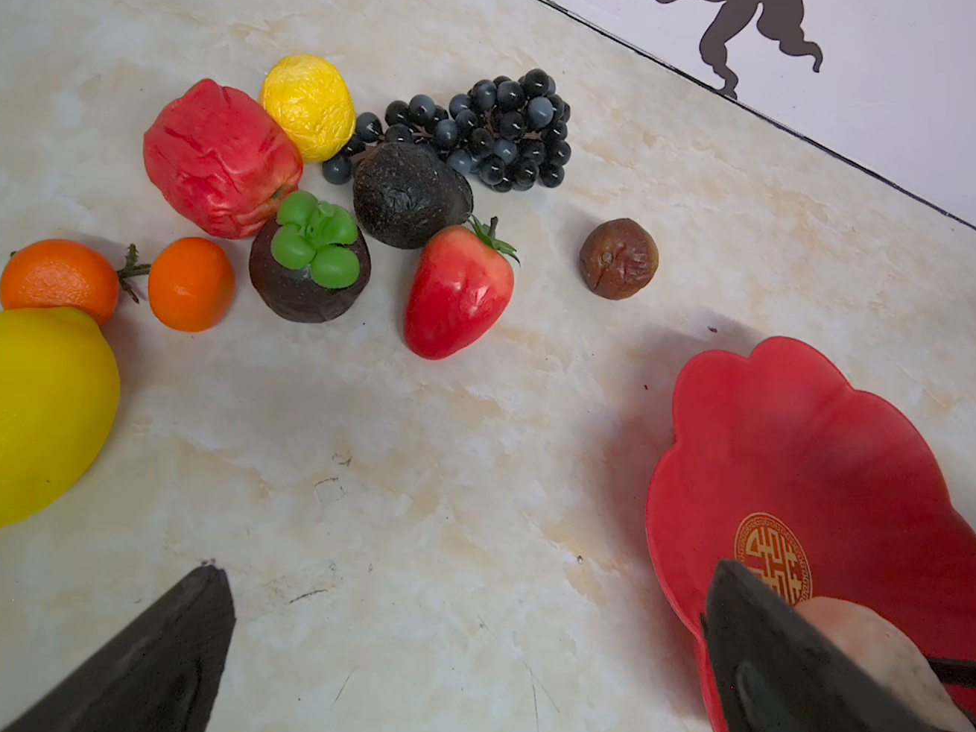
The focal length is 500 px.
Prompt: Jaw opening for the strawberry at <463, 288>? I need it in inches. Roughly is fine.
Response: 2 inches

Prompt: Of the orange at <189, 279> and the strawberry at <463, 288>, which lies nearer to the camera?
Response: the orange

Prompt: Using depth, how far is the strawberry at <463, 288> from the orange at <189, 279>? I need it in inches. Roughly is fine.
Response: 5 inches

